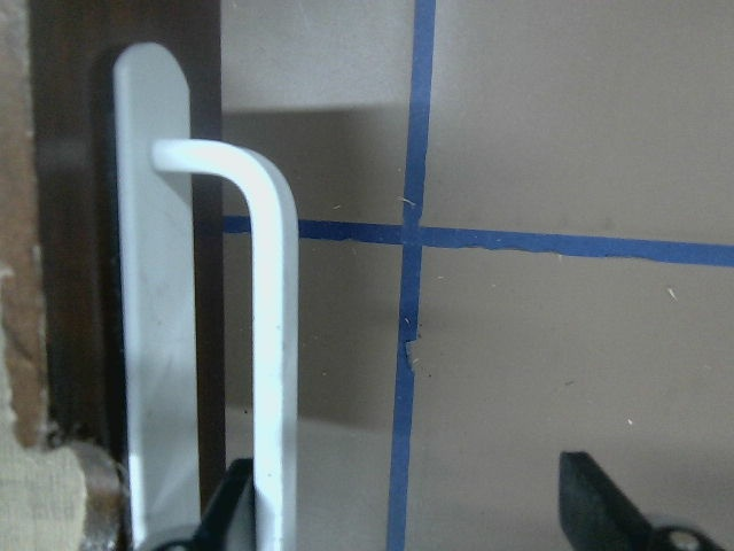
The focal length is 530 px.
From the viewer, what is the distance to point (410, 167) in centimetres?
26.4

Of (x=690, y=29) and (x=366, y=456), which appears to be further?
(x=366, y=456)

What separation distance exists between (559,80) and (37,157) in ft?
0.712

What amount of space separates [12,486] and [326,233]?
0.590 feet

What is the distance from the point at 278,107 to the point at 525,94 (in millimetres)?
123

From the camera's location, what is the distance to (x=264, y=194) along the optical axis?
127 mm

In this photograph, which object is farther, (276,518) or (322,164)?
(322,164)

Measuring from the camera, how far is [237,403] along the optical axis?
0.980 feet

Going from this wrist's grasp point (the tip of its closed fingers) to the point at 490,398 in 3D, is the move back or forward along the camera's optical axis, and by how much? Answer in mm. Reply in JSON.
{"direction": "forward", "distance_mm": 110}

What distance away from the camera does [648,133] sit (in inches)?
9.44

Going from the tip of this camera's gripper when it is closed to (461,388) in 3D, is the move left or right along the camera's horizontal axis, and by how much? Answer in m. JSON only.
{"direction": "right", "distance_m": 0.034}

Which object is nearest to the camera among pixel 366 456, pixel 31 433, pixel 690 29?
pixel 31 433

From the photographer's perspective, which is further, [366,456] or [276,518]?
[366,456]

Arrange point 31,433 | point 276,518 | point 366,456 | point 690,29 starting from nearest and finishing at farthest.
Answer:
point 31,433, point 276,518, point 690,29, point 366,456

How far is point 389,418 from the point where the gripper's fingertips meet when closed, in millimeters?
124

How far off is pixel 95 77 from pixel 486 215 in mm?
184

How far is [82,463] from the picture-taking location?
0.396 feet

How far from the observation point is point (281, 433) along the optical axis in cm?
13.4

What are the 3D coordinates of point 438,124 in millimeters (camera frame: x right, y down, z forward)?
(32, -72, 258)

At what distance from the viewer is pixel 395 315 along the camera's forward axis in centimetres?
27.5

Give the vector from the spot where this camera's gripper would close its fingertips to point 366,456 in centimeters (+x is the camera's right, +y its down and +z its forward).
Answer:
(-1.5, 4.0, 12.8)

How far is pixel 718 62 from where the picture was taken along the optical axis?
231mm

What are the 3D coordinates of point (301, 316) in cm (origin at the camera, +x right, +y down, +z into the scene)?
(-3.9, 2.4, 28.5)

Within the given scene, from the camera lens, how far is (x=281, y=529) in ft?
0.451

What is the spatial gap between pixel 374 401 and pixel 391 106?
152mm

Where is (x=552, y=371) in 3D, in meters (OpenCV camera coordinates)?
(0.088, 0.049, 0.262)

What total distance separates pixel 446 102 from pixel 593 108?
0.221ft
